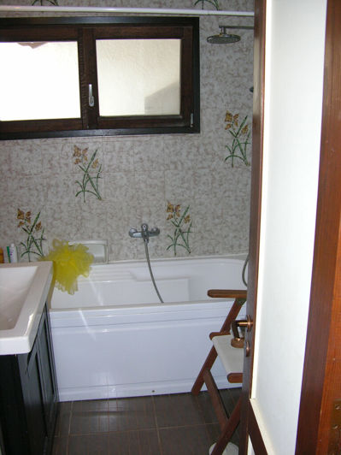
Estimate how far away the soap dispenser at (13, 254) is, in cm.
297.1
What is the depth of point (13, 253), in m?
2.950
